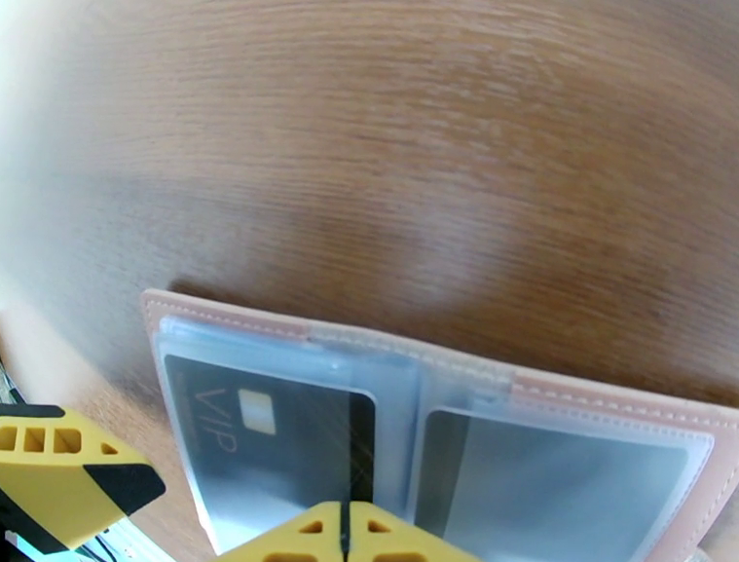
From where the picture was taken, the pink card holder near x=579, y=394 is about 0.06 meters away.
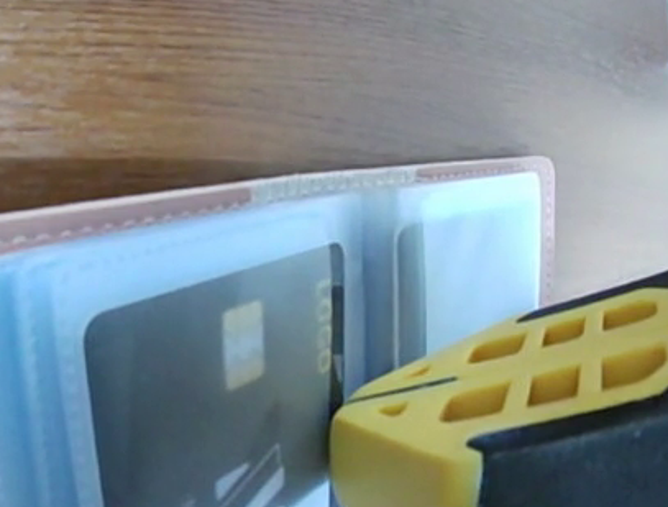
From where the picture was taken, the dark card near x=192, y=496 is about 0.09 meters away.
